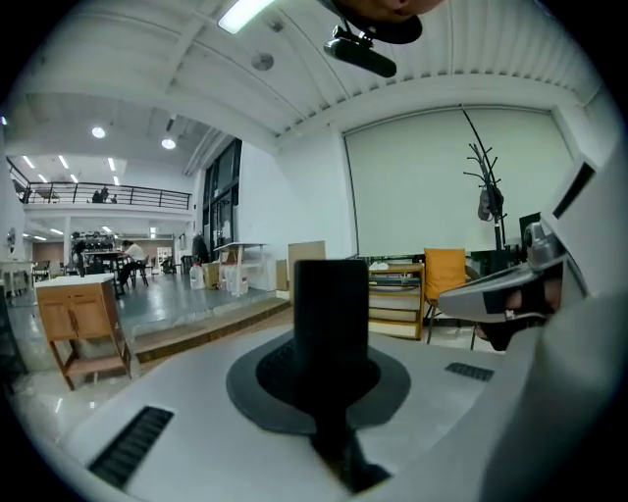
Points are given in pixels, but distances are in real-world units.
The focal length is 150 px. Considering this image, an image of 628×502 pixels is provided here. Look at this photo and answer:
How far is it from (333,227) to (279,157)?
1.704 meters

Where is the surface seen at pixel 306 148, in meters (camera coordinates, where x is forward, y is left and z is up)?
(2.042, 0.102, 1.600)

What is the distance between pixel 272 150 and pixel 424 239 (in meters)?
2.712

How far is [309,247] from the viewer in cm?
203.4

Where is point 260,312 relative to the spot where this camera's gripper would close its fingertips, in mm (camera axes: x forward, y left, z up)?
(1527, 633, -677)

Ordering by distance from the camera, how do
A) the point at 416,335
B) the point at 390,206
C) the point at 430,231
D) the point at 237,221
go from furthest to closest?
the point at 237,221
the point at 390,206
the point at 430,231
the point at 416,335

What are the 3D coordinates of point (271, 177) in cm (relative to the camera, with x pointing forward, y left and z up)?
(245.8, 75.2, 131.6)

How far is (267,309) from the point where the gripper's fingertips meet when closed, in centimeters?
184.3

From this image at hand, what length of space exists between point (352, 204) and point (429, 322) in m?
1.644

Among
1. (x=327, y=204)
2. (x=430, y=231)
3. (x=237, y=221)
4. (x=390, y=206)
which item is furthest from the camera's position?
(x=237, y=221)

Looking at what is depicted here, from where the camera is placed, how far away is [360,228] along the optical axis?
1.867 m

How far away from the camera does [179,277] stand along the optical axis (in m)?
3.735

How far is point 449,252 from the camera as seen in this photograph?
1.107 metres

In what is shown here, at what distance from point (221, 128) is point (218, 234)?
137.36 inches

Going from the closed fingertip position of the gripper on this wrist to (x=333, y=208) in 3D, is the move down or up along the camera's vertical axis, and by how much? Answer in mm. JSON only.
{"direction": "up", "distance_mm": 598}

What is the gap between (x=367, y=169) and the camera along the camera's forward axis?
178.1cm

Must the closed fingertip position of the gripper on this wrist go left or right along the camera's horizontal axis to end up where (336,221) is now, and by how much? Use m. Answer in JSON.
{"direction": "right", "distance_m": 0.278}

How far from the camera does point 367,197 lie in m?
1.805

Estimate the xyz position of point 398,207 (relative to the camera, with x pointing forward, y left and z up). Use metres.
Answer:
(1.600, -1.027, 0.525)

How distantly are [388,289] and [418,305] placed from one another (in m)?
0.374

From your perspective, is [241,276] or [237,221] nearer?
[241,276]

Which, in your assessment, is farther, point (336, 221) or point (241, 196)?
point (241, 196)

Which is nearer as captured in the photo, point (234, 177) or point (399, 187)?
point (399, 187)

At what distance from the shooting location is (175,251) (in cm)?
513.4

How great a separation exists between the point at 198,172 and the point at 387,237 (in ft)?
25.077

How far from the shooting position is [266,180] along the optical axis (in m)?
2.535

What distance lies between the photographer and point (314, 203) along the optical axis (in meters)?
1.989
